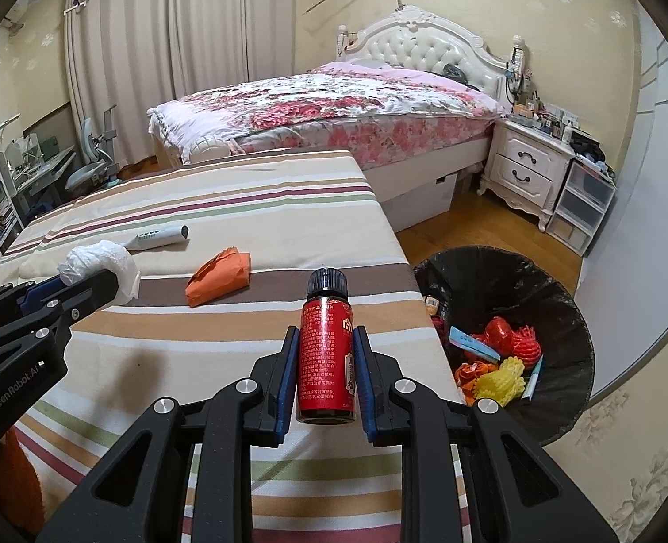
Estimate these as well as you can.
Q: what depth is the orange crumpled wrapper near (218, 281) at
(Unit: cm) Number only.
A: 18.9
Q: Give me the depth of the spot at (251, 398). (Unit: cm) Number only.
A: 7.1
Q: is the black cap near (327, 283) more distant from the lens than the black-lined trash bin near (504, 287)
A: no
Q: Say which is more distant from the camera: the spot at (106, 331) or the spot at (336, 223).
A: spot at (336, 223)
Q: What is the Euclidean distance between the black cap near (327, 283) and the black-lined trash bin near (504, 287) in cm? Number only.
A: 33.7
